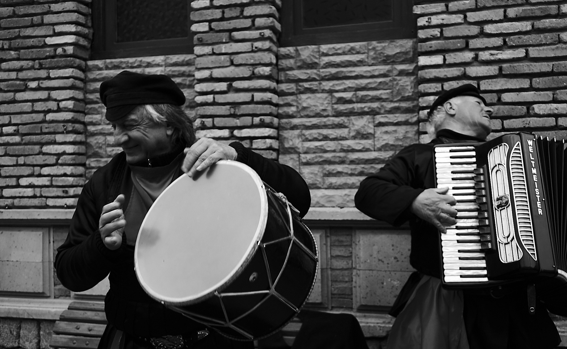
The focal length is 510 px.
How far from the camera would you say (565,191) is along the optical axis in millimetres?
2064

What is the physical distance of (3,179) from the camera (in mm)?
4362

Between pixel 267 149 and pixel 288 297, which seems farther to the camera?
pixel 267 149

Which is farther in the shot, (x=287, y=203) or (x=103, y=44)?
(x=103, y=44)

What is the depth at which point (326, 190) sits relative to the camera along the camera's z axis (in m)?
3.79

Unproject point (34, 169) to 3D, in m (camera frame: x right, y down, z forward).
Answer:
(-2.04, -0.04, 4.30)

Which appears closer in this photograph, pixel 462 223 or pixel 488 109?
pixel 462 223

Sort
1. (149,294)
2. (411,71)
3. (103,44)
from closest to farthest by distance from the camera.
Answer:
(149,294)
(411,71)
(103,44)

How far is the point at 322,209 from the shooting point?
3.63 meters

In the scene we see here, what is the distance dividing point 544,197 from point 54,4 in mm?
4049

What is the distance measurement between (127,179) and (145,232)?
35cm

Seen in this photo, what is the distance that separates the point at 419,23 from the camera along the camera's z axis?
348 cm

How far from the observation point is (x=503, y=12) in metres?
3.31

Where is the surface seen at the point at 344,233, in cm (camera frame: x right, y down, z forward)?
(43, 42, 362)

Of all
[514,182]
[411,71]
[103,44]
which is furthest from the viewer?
[103,44]

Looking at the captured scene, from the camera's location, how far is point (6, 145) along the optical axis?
437 centimetres

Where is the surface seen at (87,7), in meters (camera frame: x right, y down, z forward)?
(-1.65, -1.40, 4.43)

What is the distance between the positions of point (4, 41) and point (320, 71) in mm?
2685

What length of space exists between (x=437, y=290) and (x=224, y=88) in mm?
2294

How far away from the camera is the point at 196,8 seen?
400 cm

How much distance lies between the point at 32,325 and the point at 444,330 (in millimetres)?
3427

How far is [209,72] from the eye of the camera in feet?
12.8

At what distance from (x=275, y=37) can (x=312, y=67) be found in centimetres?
36
